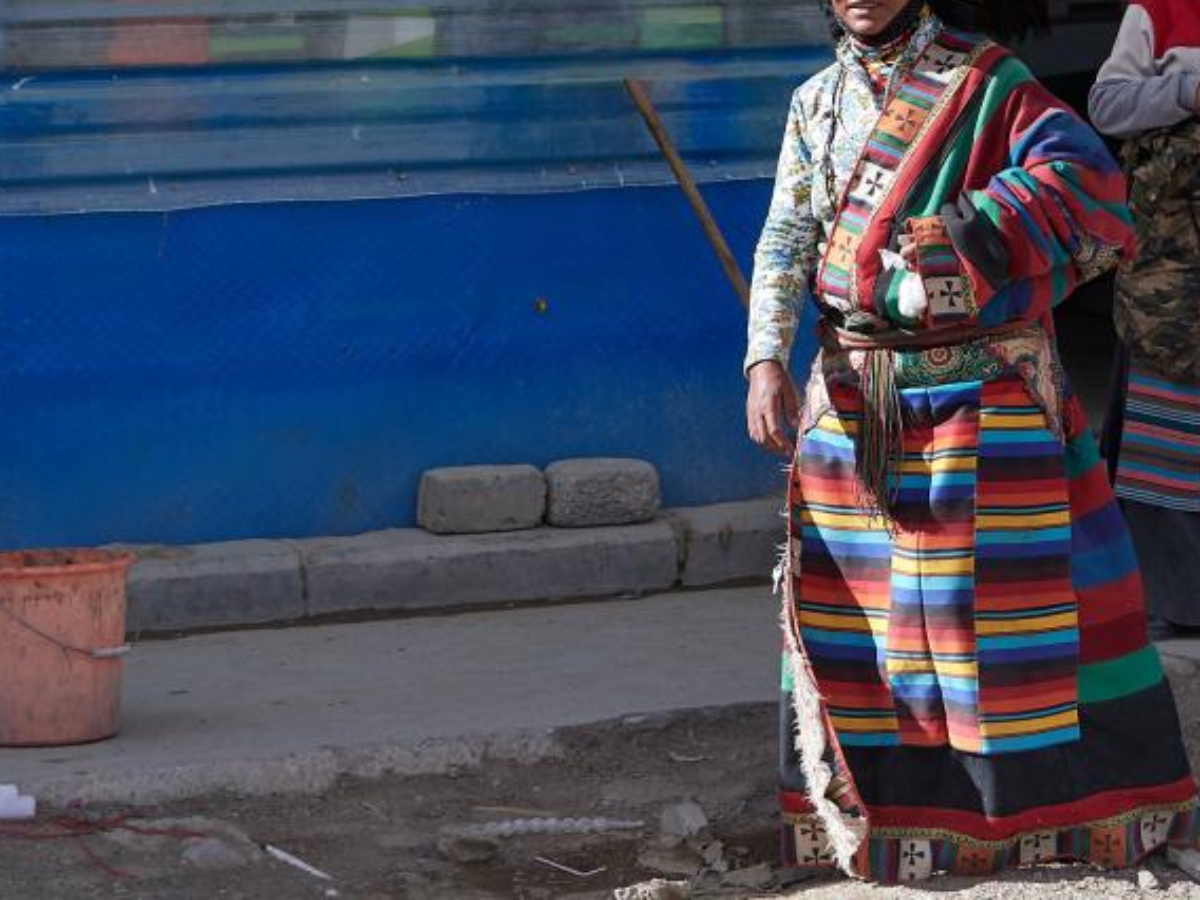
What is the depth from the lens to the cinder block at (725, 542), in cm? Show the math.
Opposite edges: (667, 520), (784, 520)
True span parallel to the image plane ≈ 30.1 cm
Apparent span = 784 - 667 = 117 px
Focal length ≈ 2990 px
Distance = focal length * true span / apparent span = 2990 * 30.1 / 117 = 769.2 cm
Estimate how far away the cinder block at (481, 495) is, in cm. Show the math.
Opposite edges: (416, 501), (546, 497)
True span parallel to the image plane ≈ 32.9 cm
Apparent span = sqrt((546 - 416)^2 + (501 - 497)^2) = 130 px
Distance = focal length * true span / apparent span = 2990 * 32.9 / 130 = 756.7 cm
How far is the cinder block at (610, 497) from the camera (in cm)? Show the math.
Opposite edges: (545, 494), (661, 489)
True span parallel to the image plane ≈ 29.9 cm
Apparent span = sqrt((661 - 545)^2 + (494 - 489)^2) = 116 px
Distance = focal length * true span / apparent span = 2990 * 29.9 / 116 = 770.7 cm
